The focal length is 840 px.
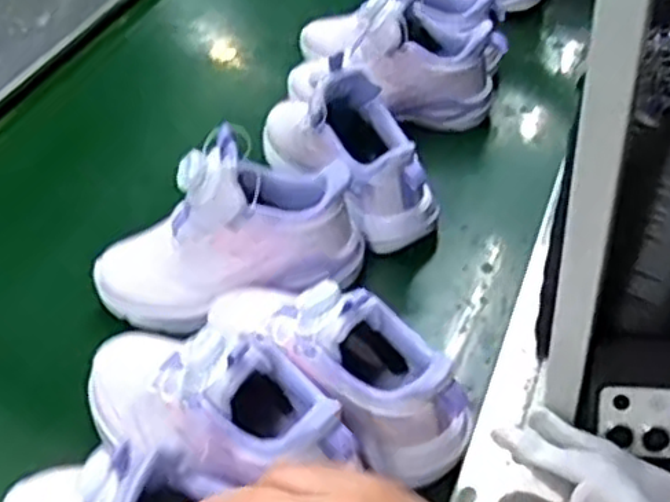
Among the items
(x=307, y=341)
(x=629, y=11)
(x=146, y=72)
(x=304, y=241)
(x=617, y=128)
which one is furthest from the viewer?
(x=146, y=72)

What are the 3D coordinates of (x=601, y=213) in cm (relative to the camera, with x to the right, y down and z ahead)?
(12.7, -1.8, 39.6)

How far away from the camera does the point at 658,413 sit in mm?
493

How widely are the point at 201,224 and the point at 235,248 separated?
0.03m

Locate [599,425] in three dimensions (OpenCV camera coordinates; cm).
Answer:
(15.7, 10.4, 49.7)

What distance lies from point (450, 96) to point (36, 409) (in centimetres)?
45.1

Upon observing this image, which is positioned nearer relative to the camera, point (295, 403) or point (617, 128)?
point (617, 128)

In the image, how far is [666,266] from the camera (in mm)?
484

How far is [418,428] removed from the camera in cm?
51.3

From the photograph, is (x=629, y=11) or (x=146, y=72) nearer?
(x=629, y=11)

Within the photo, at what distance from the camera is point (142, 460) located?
16.35 inches

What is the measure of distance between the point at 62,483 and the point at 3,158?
39.5 cm

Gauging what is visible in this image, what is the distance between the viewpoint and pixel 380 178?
65.0 centimetres

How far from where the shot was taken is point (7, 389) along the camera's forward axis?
0.65 m

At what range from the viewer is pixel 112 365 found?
22.55 inches

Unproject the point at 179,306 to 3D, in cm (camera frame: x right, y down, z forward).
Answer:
(-11.6, 4.1, 63.3)

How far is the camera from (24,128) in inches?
32.16

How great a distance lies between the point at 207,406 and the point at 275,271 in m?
0.17

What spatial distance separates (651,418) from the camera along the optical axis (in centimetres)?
49.3

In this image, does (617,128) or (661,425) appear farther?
(661,425)

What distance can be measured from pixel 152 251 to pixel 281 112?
0.20 metres

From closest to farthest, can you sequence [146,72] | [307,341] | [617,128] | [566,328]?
[617,128] < [566,328] < [307,341] < [146,72]

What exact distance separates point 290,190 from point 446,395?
0.748 feet
